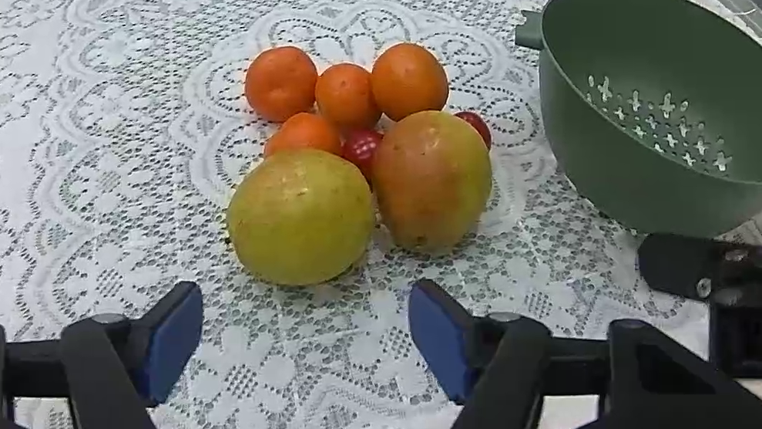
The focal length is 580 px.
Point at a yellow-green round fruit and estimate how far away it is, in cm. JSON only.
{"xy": [301, 217], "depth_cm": 24.7}
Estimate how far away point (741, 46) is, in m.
0.312
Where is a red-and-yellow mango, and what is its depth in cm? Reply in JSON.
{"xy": [431, 178], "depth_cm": 26.7}
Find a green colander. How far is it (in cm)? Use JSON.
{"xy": [678, 71], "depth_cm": 35.6}
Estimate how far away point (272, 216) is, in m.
0.248
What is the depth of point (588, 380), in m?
0.088
